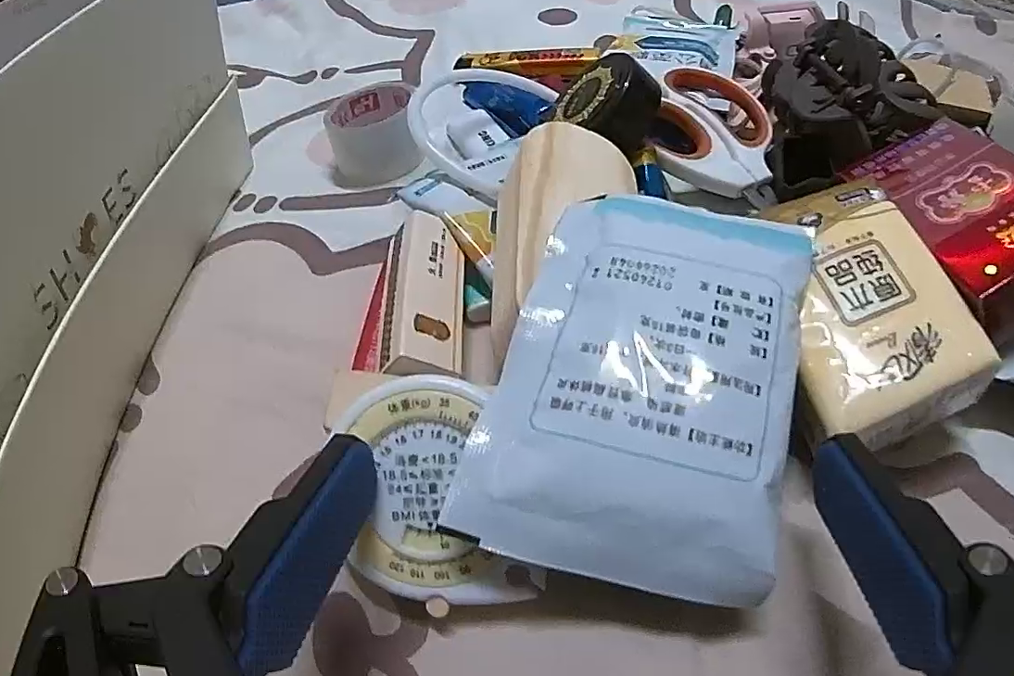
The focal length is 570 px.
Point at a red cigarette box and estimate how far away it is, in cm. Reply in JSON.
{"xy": [1011, 223], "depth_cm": 13.2}
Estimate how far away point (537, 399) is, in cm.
11.6
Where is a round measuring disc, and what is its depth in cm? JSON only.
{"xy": [409, 464], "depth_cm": 11.7}
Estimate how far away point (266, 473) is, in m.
0.14
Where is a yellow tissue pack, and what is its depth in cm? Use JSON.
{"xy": [883, 323], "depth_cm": 12.8}
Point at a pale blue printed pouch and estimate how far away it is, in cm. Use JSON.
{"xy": [642, 389], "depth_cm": 11.5}
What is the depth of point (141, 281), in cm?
15.6
